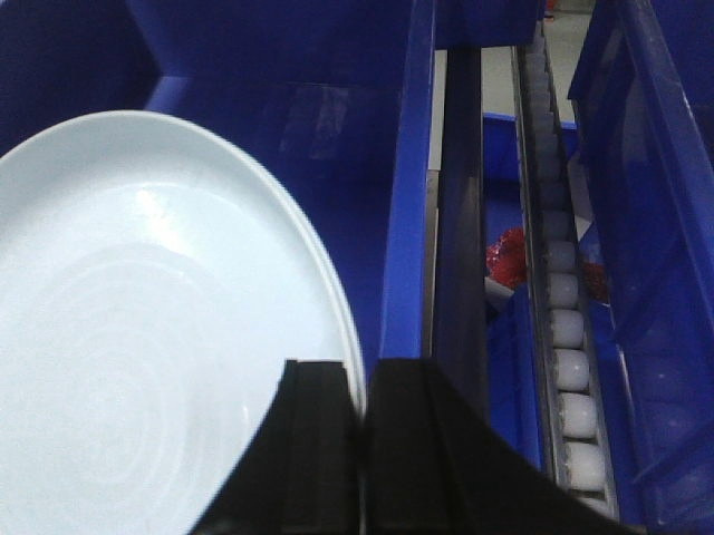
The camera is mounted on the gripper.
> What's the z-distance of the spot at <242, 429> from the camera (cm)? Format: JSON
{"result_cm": 15.6}
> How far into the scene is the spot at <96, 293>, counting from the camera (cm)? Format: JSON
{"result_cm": 18.0}
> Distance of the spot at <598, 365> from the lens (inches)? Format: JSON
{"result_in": 16.9}
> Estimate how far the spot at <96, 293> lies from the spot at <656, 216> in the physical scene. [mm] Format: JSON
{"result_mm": 337}
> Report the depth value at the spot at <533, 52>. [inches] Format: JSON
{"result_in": 25.7}
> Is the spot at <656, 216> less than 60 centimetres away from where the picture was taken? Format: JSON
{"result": true}
